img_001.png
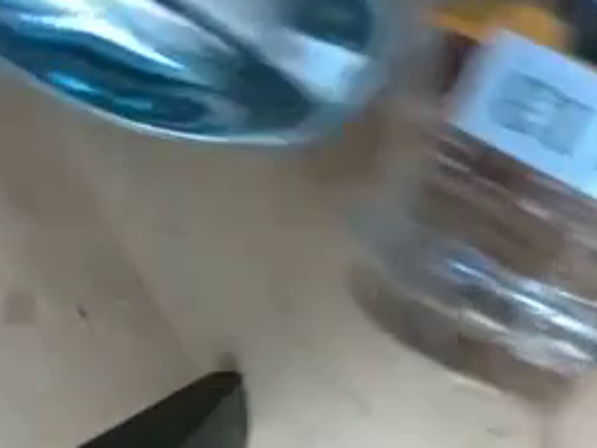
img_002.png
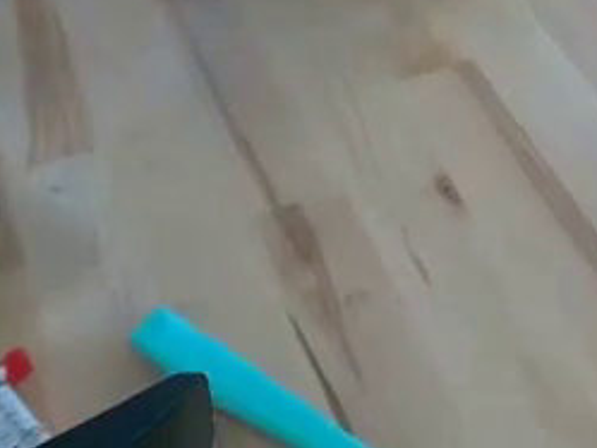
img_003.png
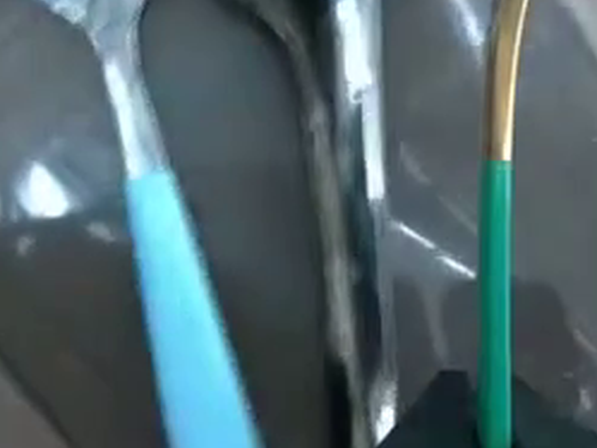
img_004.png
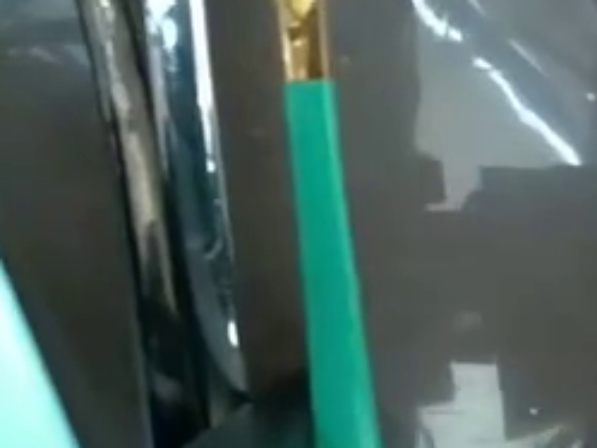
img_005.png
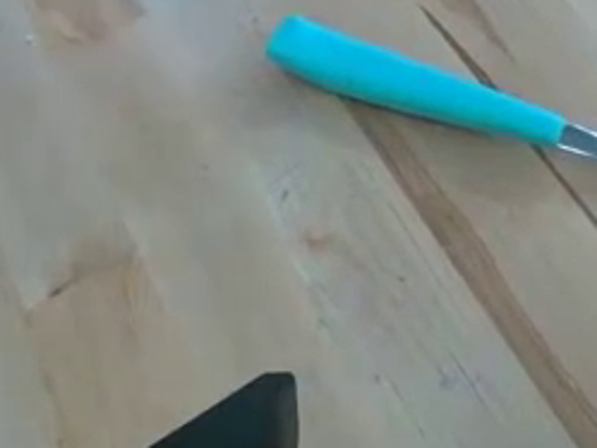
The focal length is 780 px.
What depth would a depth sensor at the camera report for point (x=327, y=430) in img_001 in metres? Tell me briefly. Estimated at 0.111 m.
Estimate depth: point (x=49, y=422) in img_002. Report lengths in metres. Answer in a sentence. Its depth is about 0.290 m.
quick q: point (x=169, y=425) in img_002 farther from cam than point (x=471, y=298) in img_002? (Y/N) N
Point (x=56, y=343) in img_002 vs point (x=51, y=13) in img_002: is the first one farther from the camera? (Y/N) N
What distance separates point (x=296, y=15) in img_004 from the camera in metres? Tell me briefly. Somewhere near 0.093 m.
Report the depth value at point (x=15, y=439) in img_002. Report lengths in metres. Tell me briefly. 0.254 m, roughly.
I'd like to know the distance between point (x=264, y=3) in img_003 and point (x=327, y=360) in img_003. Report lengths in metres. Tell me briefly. ~0.063 m
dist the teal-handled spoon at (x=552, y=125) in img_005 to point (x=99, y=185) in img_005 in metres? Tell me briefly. ~0.161 m
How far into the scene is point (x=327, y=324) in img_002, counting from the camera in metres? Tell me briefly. Roughly 0.302 m.
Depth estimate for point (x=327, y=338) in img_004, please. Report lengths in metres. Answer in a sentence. I'd estimate 0.096 m.
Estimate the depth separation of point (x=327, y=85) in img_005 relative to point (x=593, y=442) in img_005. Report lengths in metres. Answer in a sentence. That's about 0.072 m.
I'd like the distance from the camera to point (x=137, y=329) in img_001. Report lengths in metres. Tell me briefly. Roughly 0.108 m from the viewpoint.
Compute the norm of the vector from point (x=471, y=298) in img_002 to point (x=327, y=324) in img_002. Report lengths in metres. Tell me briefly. Around 0.057 m.
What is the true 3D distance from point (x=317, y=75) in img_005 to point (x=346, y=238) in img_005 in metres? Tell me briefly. Around 0.060 m.
